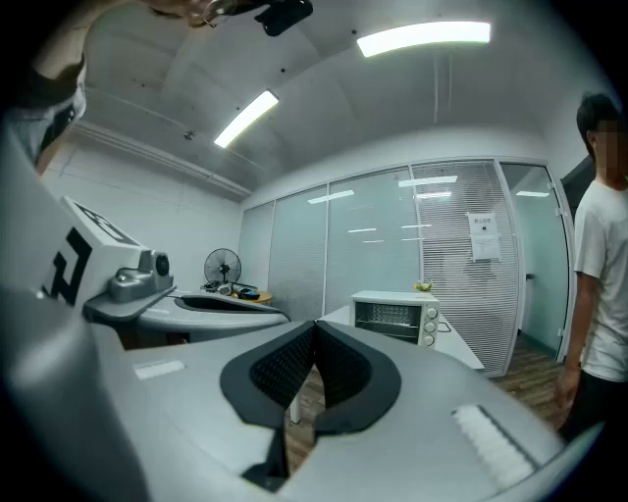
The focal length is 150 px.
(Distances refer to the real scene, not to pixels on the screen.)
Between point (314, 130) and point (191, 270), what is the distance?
3428 millimetres

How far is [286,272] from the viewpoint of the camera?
2222 millimetres

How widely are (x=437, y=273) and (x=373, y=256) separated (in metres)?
0.676

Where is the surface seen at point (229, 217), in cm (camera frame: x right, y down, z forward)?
(-196.8, -72.7, 303.4)

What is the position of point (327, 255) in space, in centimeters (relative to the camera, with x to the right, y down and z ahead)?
(14.2, 7.9, 188.4)

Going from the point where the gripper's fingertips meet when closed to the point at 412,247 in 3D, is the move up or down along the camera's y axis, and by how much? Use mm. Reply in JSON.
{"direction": "up", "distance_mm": 70}

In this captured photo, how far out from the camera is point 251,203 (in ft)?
10.130

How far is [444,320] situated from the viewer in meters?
0.876

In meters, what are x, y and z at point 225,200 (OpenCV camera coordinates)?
(-2.073, -1.114, 2.981)

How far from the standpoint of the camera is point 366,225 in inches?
65.38

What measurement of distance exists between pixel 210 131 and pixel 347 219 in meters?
2.911

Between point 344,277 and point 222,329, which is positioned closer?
point 222,329

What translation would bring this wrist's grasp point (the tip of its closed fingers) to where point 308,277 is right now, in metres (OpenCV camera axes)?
(-0.096, 0.338, 1.881)

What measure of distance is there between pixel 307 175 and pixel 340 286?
1799 mm

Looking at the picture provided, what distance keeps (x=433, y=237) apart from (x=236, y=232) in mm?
3544

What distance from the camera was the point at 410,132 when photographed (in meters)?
1.446

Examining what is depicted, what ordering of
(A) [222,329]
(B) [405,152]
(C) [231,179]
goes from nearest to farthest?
(A) [222,329]
(B) [405,152]
(C) [231,179]

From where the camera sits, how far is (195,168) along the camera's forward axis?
195.7cm

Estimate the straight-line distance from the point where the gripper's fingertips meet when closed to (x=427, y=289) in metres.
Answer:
1.345

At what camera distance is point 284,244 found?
91.59 inches

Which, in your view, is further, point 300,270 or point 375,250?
point 300,270

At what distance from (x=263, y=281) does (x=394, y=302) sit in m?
2.293

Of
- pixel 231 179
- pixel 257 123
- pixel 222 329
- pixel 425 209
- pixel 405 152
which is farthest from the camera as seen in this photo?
pixel 231 179

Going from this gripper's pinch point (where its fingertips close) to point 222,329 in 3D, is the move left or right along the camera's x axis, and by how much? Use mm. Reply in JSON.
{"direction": "left", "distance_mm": 44}

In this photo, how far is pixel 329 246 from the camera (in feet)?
6.192

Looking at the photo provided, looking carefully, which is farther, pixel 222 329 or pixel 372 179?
pixel 372 179

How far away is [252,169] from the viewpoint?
10.184ft
